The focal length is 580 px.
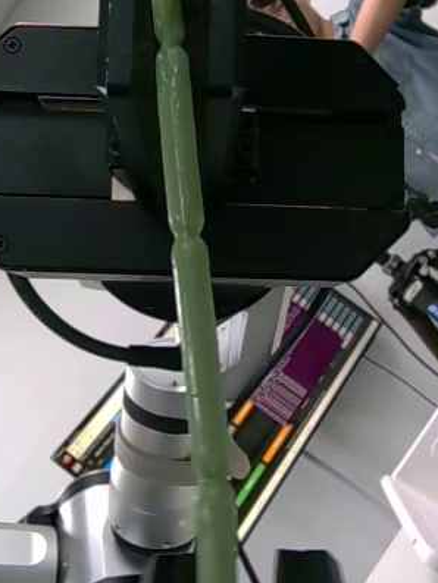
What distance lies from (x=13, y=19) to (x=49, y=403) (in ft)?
5.366

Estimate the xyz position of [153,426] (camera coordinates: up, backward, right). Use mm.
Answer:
(-81, -347, -39)

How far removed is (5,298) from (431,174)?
172.3 centimetres

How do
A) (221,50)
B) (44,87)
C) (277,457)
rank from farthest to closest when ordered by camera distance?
1. (277,457)
2. (44,87)
3. (221,50)

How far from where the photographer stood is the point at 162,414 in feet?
1.122

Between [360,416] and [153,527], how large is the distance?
2.013m

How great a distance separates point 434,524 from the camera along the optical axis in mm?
637

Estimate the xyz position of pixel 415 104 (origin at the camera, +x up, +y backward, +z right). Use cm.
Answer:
(49.0, -149.4, 51.5)

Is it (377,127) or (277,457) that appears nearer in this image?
(377,127)

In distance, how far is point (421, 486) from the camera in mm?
747

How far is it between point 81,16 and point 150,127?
8.618 ft

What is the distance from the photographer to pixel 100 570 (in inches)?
14.52

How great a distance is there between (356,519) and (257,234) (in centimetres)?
237.4

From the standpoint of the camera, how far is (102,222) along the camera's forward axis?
149mm

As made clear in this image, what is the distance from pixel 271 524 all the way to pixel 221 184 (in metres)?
2.382

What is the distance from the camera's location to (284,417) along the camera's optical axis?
6.504 ft

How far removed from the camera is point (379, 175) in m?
0.149

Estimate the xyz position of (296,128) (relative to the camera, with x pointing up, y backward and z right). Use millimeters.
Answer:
(42, -149, 20)

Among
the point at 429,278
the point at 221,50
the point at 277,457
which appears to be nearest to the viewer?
the point at 221,50

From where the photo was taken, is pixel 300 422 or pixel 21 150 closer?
pixel 21 150

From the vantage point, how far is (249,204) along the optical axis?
0.148 metres

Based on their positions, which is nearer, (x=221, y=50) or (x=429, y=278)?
(x=221, y=50)

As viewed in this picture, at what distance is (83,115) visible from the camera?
0.150m
